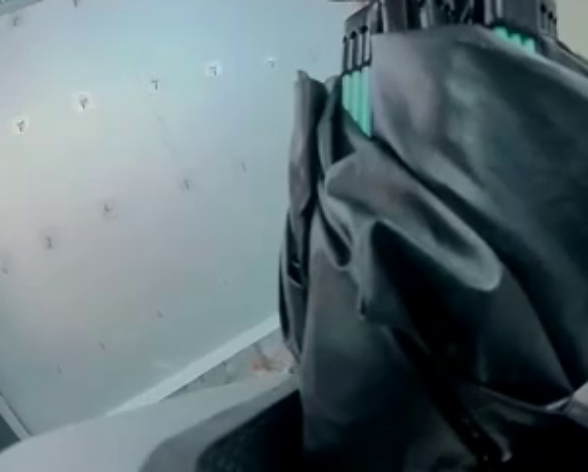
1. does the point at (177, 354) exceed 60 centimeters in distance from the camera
Yes.
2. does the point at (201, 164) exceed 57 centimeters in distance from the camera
Yes.
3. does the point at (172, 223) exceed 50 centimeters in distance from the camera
Yes.
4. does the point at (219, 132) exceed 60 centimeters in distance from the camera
Yes.
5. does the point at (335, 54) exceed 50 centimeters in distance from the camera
Yes.
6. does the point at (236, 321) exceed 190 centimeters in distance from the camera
No.
